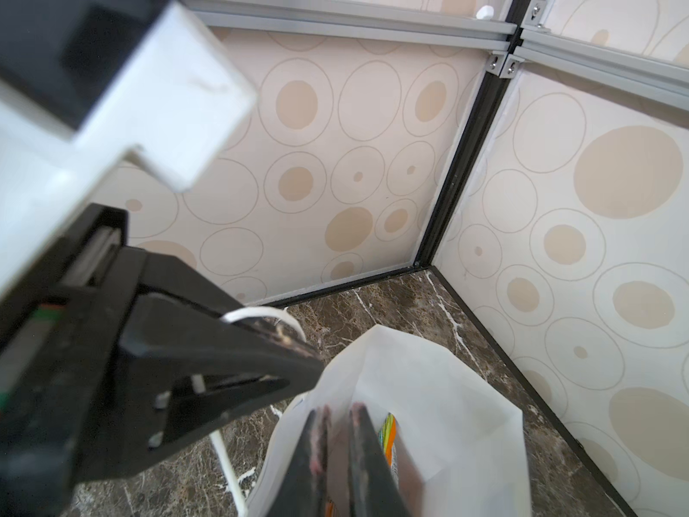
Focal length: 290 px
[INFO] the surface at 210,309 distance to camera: 107 millimetres
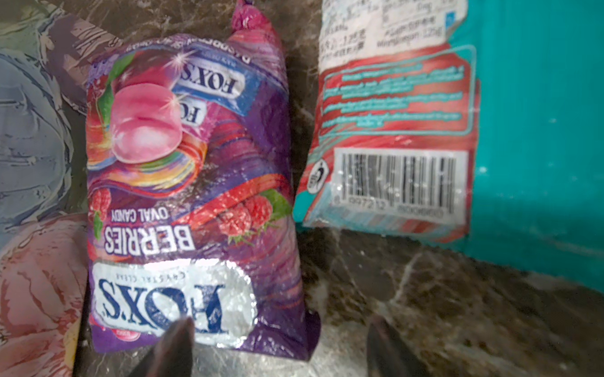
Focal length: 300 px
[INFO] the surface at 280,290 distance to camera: 113 millimetres
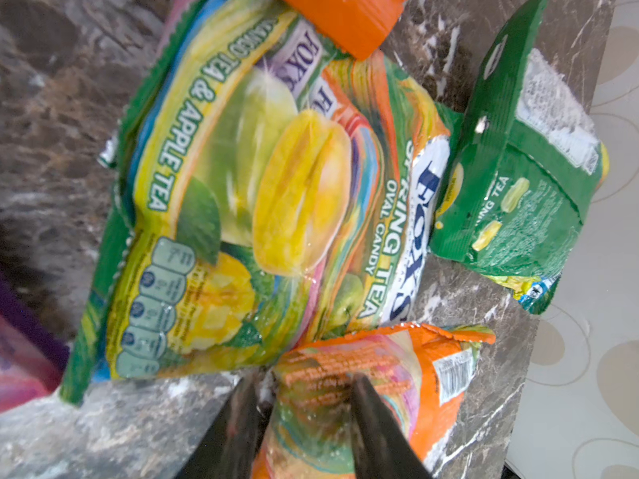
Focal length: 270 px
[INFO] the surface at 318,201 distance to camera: 87 millimetres
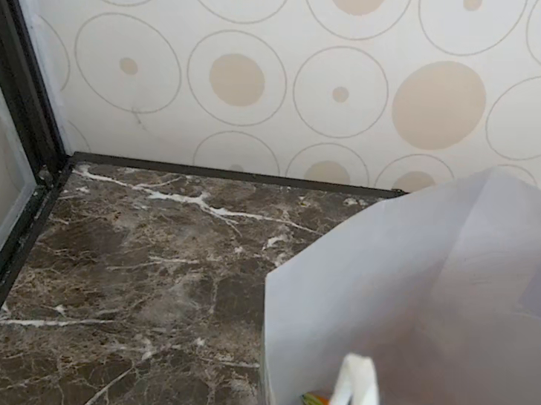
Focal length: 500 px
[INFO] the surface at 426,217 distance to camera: 213 millimetres
